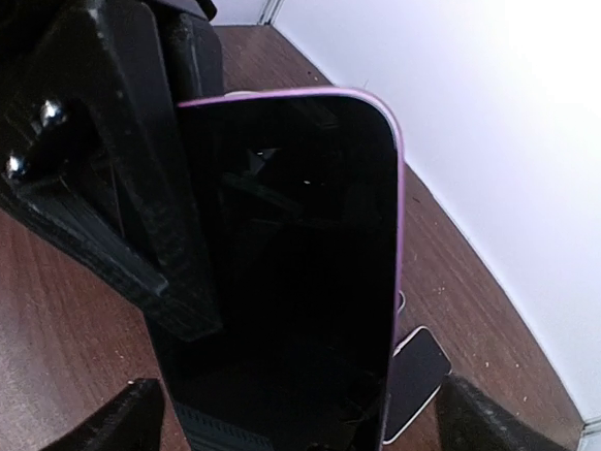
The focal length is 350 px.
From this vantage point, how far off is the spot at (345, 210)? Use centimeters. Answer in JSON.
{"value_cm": 7.2}

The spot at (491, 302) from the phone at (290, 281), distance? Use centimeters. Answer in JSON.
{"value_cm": 55.6}

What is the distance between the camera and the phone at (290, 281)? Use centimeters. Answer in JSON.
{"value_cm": 8.1}

